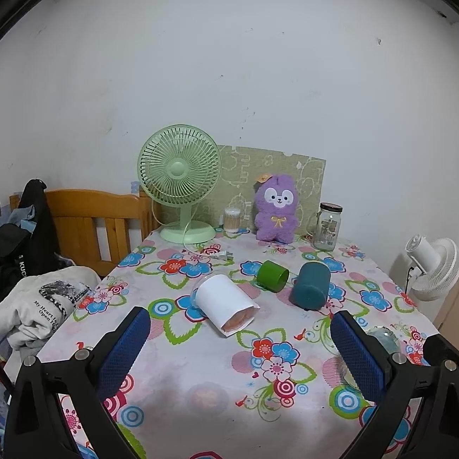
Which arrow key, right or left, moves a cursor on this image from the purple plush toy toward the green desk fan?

left

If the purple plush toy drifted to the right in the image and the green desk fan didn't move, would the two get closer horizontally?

no

